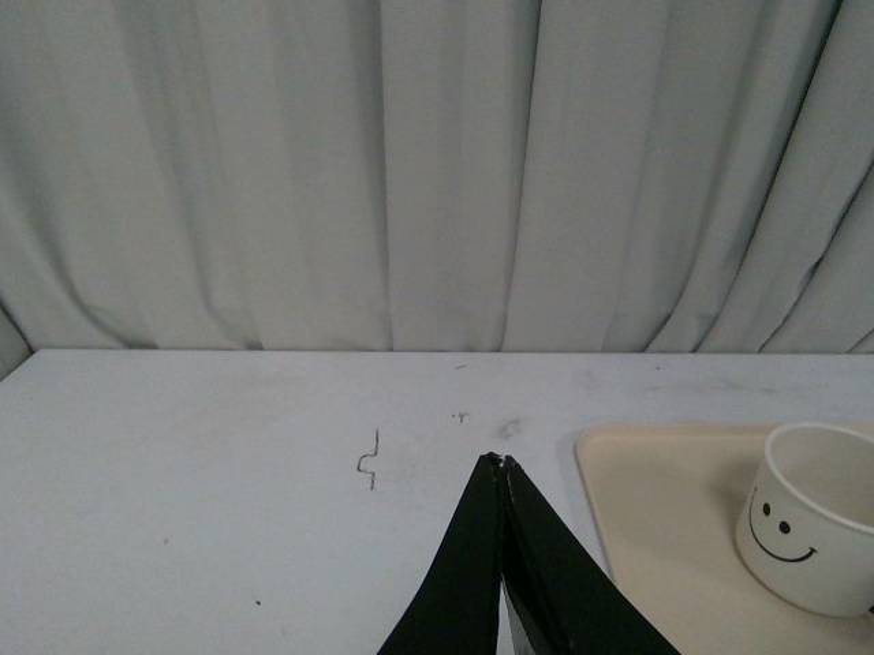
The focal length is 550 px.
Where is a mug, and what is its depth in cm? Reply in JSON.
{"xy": [814, 524], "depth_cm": 30.7}
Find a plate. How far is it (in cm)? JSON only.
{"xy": [656, 505], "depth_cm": 41.5}
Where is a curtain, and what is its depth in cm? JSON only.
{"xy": [409, 163], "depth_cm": 45.7}
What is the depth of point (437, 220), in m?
0.49
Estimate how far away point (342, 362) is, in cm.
58.7
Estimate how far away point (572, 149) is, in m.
0.45
